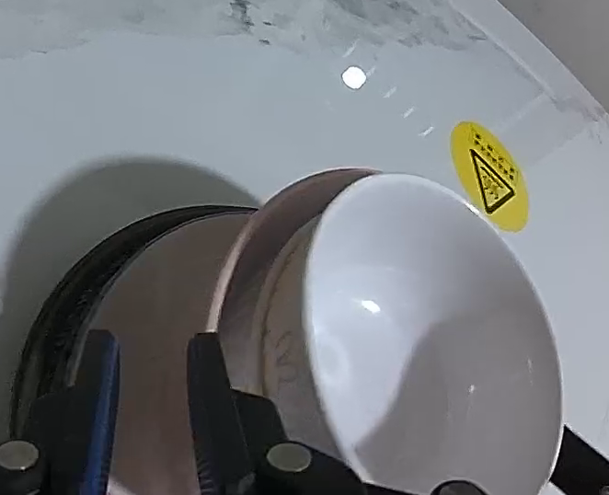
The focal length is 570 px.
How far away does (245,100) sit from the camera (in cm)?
32.5

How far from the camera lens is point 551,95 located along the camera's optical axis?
0.611 m

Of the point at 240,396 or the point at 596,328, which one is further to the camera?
the point at 596,328

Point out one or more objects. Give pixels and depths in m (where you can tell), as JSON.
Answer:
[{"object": "yellow hot-surface sticker", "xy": [491, 177], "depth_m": 0.449}, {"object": "pink bowl", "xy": [271, 241]}, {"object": "white bowl", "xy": [426, 324], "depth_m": 0.205}, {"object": "dark blue-patterned plate", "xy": [67, 296], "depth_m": 0.196}]

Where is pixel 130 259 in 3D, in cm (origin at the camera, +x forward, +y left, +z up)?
(20.4, 6.5, -0.5)

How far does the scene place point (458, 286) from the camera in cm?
20.5

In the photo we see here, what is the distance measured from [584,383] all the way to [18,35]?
0.484 m

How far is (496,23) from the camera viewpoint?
1.988ft

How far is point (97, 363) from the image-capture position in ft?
0.329

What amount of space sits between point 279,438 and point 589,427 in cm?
42.5

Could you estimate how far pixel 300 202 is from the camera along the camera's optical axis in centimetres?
16.2

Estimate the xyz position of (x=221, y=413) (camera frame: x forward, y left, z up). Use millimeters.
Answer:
(91, 13, -28)

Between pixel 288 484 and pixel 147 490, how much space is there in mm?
132

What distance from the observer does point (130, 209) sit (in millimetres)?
256

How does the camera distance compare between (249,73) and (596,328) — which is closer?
(249,73)

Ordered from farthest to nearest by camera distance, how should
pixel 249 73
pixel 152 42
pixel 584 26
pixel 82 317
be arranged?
pixel 584 26 → pixel 249 73 → pixel 152 42 → pixel 82 317

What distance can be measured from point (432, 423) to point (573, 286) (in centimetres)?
34.5

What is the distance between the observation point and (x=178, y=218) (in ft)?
0.772
